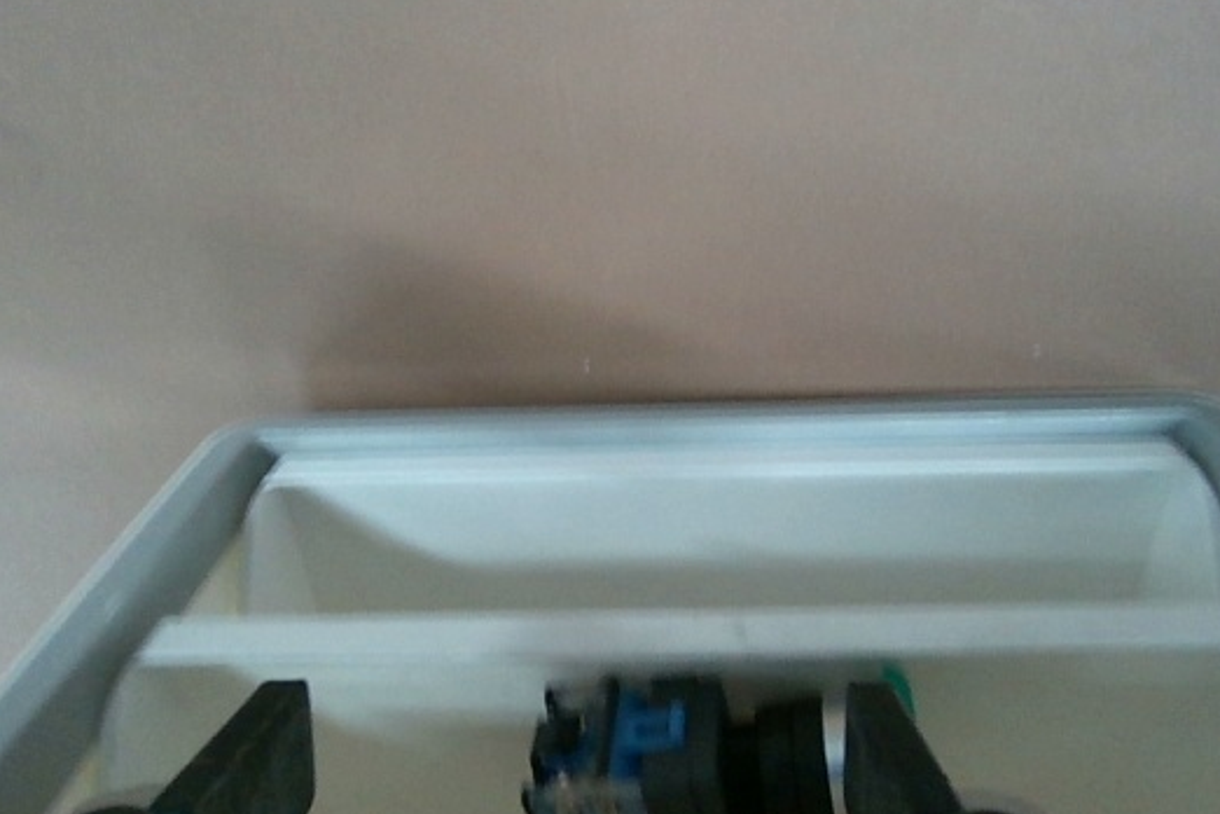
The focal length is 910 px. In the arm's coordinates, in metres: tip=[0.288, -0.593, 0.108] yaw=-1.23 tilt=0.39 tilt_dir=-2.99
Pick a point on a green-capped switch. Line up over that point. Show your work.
Green-capped switch: pixel (688, 775)
Where the gripper would land: (579, 733)
Gap right in the picture ~ 0.020 m
Gap up in the picture ~ -0.013 m
Picture right, in the arm's axes = (cos(yaw), sin(yaw)) = (cos(-1.23), sin(-1.23)) = (0.334, -0.942)
Picture up, in the arm's axes = (-sin(yaw), cos(yaw)) = (0.942, 0.334)
Move = gap right * picture right + gap up * picture up = 0.020 * (0.334, -0.942) + (-0.013) * (0.942, 0.334) = (-0.006, -0.023) m
Target = tip + move = (0.288, -0.593) + (-0.006, -0.023) = (0.282, -0.616) m
Length of the move = sqrt((-0.006)**2 + (-0.023)**2) = 0.024 m
Already lined up (within 0.02 m)? 0.024 >= 0.02, so no
